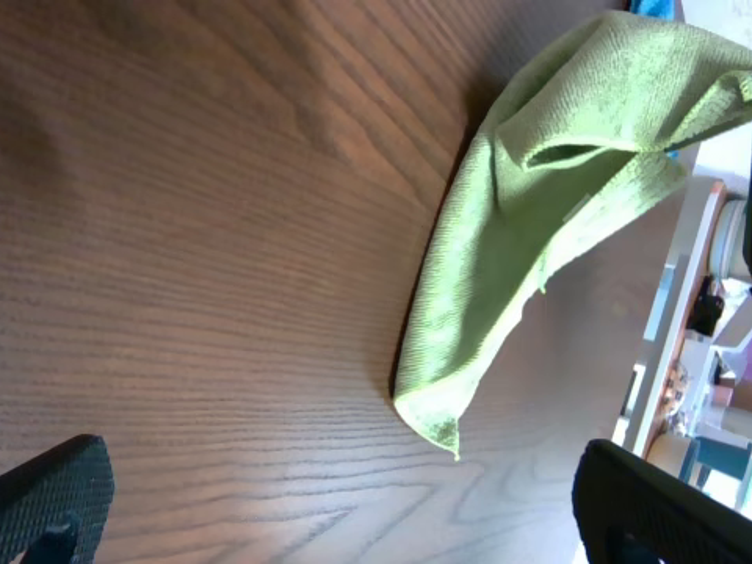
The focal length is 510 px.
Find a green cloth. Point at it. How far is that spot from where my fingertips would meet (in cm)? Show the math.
Where the fingertips would meet: pixel (332, 463), depth ≈ 9.5 cm
Green cloth: pixel (641, 85), depth ≈ 25.1 cm
Ahead = object depth - fingertip depth = 25.1 - 9.5 = 15.6 cm
Right of the fingertips ≈ 15.2 cm
Down from the fingertips ≈ -13.2 cm
Straight-line distance = √(ahead² + right² + down²) = √(15.6² + 15.2² + (-13.2)²) = 25.5 cm
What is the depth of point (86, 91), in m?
0.145
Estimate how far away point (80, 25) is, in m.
0.139
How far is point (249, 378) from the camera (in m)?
0.218
